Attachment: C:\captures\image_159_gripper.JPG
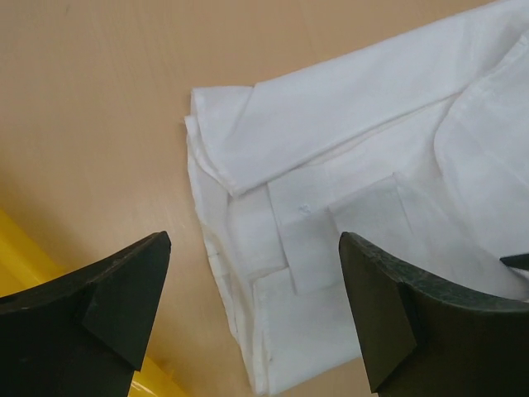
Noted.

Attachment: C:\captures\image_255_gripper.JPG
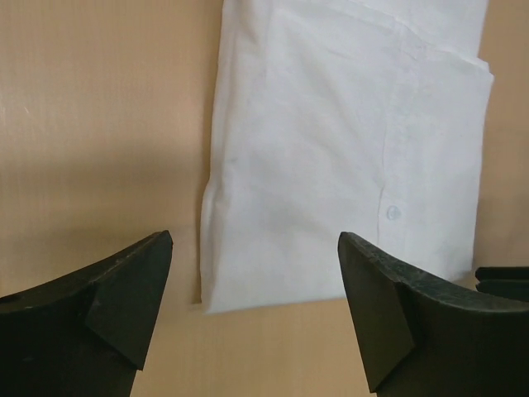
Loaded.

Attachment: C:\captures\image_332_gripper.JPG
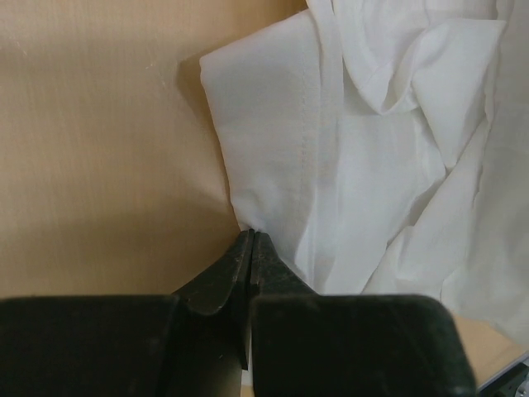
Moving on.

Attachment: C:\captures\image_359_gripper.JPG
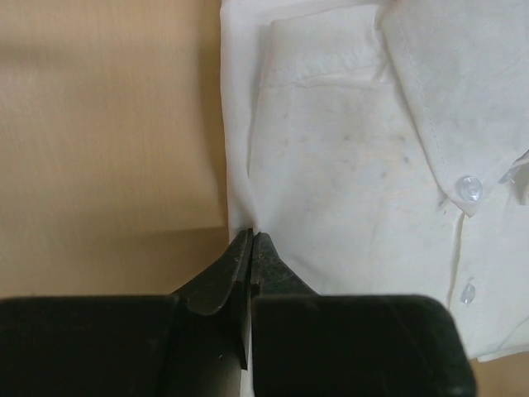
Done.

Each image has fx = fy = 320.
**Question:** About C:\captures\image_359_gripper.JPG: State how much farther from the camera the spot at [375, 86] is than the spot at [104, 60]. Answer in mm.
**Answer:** 29 millimetres

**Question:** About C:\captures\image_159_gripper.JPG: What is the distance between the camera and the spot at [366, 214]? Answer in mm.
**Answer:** 300 millimetres

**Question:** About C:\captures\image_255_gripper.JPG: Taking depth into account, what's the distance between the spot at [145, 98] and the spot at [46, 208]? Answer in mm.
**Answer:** 78 millimetres

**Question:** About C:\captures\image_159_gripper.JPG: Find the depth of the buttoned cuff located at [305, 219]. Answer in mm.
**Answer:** 295 millimetres

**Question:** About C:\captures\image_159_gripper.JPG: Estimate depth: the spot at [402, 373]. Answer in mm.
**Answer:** 84 millimetres

